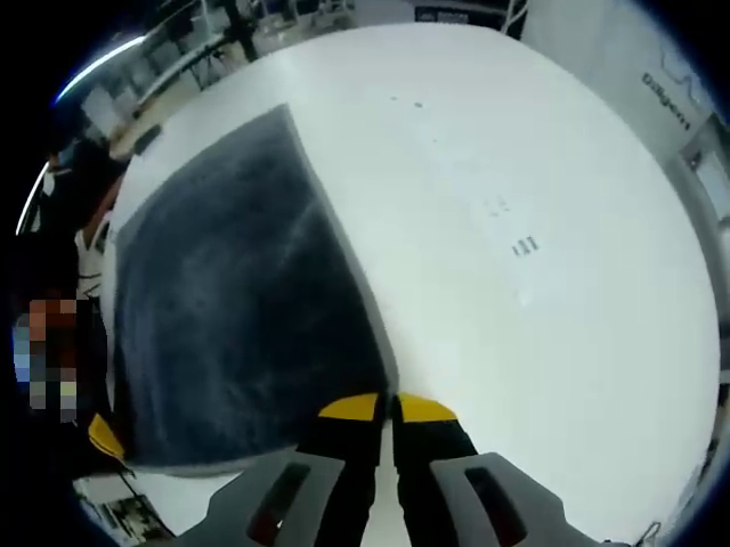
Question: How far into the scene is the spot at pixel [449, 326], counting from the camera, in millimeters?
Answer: Roughly 165 millimeters.

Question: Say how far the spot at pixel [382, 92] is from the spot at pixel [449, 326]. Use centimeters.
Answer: About 30 centimeters.

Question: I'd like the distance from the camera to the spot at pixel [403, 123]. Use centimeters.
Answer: That's 22 centimeters.

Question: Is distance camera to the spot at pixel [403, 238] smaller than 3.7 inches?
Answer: No

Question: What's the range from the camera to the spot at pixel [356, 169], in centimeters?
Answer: It's 21 centimeters away.

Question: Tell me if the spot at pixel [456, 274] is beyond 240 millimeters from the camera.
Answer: No

